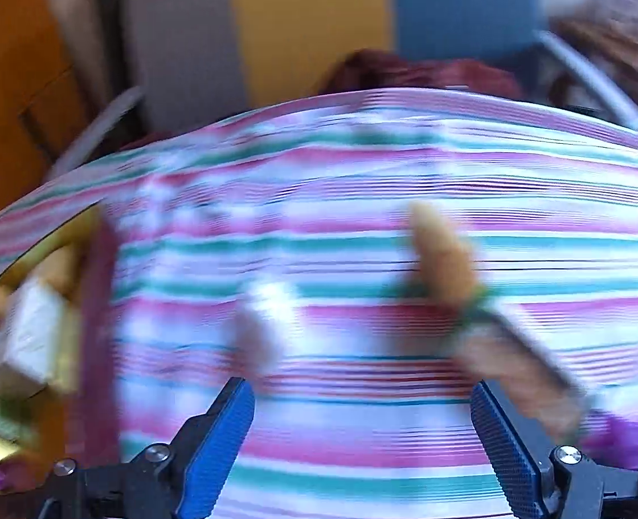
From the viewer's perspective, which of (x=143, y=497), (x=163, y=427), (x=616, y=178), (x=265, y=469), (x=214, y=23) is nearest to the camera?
(x=143, y=497)

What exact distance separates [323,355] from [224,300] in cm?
9.4

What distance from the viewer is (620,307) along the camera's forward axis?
0.644 ft

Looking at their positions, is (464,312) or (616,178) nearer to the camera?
(464,312)

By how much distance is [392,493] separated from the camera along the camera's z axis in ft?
0.530

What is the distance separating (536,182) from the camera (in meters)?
0.291

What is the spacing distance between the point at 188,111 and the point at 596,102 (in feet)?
3.358

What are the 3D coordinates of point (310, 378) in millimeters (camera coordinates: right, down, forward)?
(-7, 77, 218)

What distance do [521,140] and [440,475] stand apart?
34.9cm

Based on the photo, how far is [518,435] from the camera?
69 mm

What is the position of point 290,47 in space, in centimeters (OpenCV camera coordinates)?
(-8.6, -53.6, 77.0)

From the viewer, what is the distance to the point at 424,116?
0.360 meters

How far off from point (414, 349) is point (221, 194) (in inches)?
9.54

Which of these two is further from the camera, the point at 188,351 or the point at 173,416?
the point at 188,351

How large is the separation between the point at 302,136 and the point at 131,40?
889 mm

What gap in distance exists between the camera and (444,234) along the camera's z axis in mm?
185

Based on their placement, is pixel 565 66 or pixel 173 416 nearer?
pixel 173 416

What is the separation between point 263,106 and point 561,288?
2.854 ft

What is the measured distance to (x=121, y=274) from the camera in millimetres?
317

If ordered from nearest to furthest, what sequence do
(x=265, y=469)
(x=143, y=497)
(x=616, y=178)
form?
(x=143, y=497) < (x=265, y=469) < (x=616, y=178)

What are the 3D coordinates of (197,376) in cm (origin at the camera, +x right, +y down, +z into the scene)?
(-8.8, 8.1, 23.0)

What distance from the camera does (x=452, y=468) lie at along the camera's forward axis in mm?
163

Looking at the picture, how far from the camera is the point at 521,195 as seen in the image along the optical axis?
0.283m
